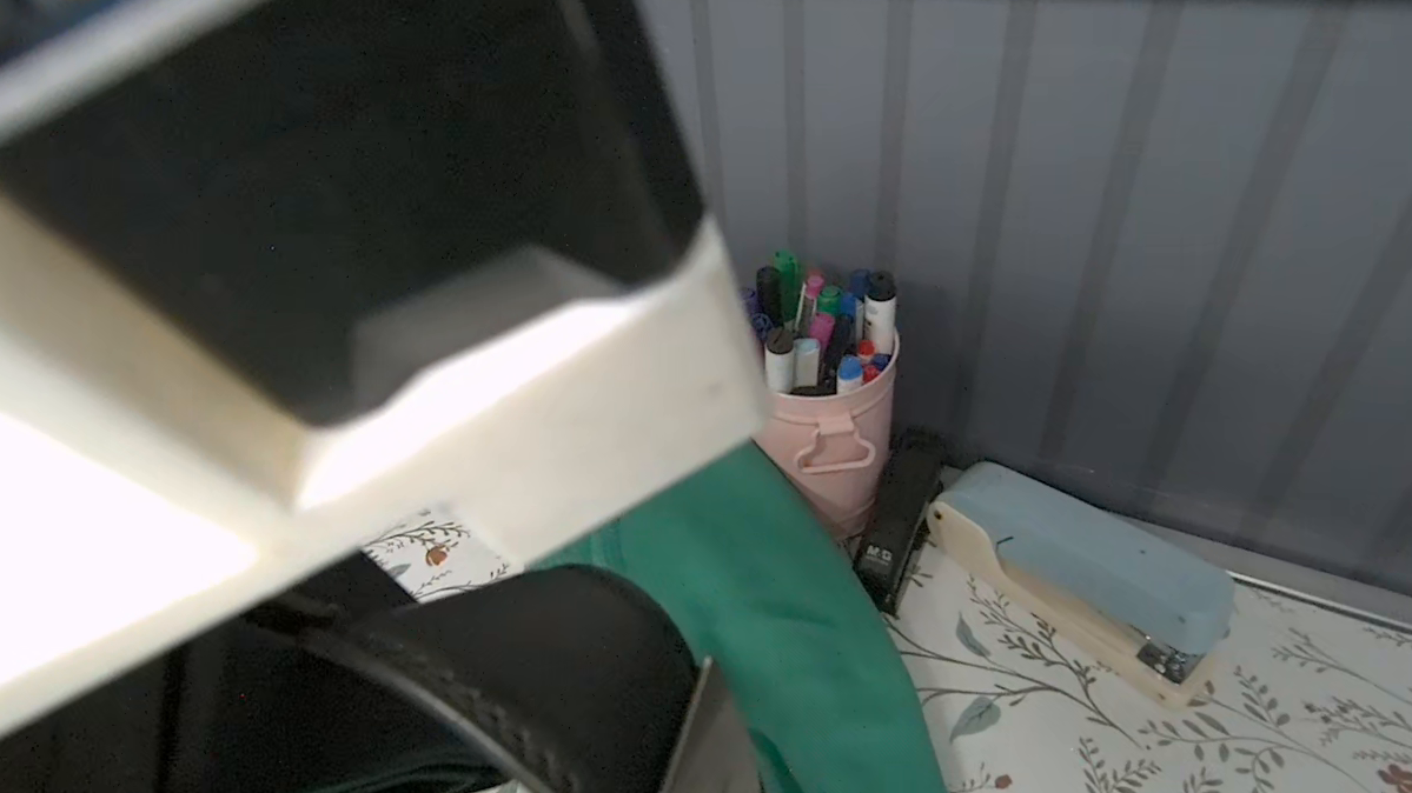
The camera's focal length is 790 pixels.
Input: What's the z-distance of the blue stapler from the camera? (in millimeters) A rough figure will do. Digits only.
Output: 382
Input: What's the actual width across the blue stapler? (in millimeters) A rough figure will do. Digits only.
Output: 66
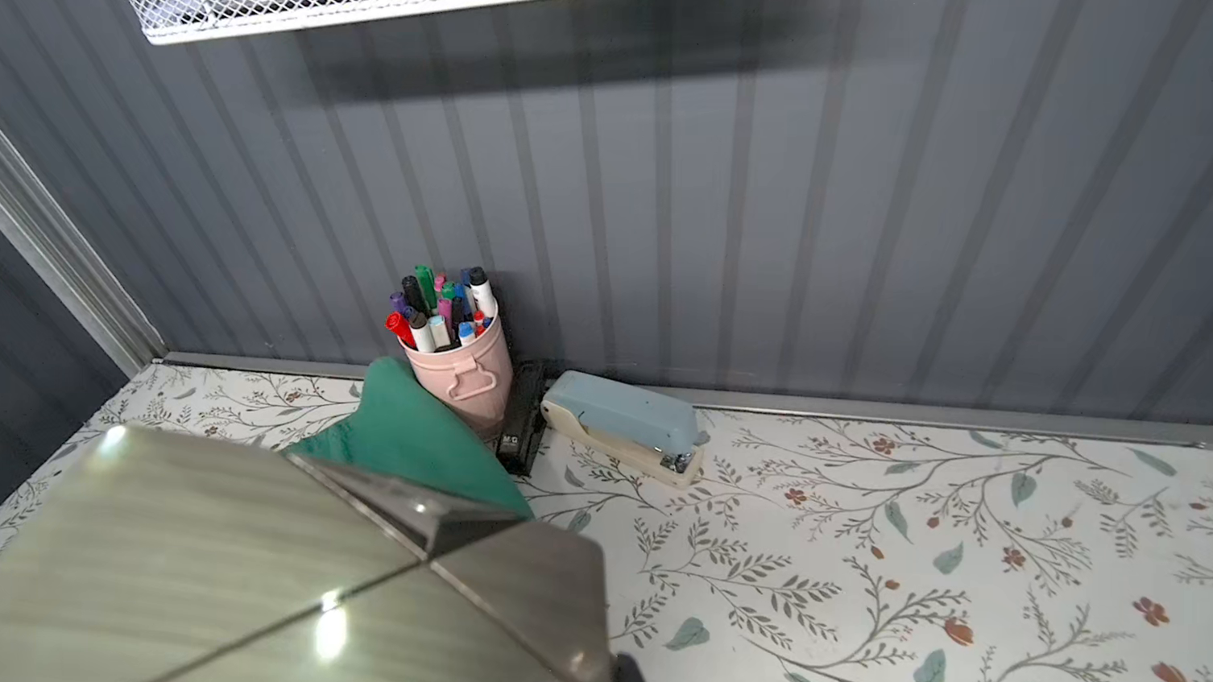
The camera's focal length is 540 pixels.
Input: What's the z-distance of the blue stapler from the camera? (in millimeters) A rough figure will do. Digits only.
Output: 455
